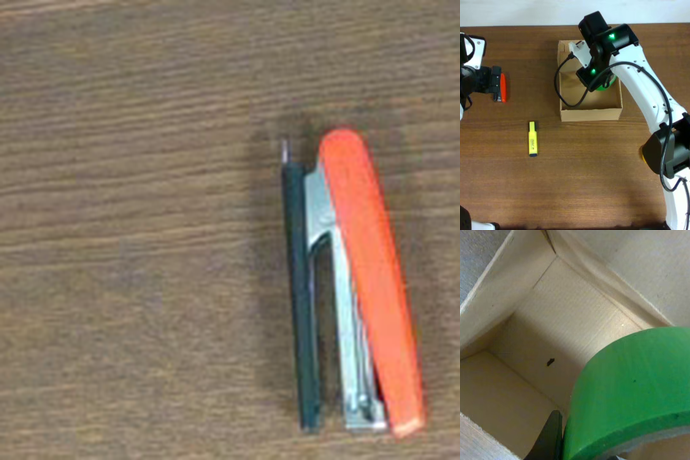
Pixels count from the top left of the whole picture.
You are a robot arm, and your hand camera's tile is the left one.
Point 115,445 sits 316 mm from the camera.
The red stapler at 372,280 lies at a distance from point 169,98 of about 110 mm.
As far as I can tell, the red stapler at 372,280 is 289 mm from the camera.
Point 388,39 is at a depth of 329 mm.
